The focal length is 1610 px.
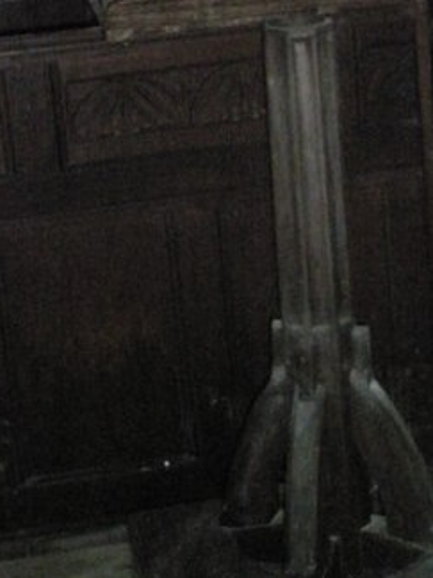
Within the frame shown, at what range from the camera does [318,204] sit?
274 cm

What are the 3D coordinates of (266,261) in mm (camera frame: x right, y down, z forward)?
(103, -57, 3334)

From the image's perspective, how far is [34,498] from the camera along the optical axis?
336 centimetres

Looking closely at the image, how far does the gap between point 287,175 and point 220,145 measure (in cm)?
52

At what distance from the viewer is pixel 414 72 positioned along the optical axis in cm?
327

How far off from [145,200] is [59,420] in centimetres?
49

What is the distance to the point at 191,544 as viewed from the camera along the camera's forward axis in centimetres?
313

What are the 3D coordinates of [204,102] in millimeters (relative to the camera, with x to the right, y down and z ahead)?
(-25, -373, 3215)

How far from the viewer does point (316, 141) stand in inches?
107

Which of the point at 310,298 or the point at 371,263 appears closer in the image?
the point at 310,298

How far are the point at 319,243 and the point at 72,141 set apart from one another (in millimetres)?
651

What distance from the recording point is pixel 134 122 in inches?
125

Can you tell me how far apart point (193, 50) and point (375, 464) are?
902mm

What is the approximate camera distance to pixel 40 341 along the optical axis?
328cm

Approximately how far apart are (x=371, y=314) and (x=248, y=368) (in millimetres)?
282

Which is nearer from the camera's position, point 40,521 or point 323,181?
point 323,181

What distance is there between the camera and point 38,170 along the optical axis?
10.4ft

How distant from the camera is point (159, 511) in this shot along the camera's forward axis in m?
3.28

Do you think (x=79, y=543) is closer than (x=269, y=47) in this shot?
No

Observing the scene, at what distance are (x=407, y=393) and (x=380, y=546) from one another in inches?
21.1

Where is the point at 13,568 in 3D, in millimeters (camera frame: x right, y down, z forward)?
(-418, 574, 3337)
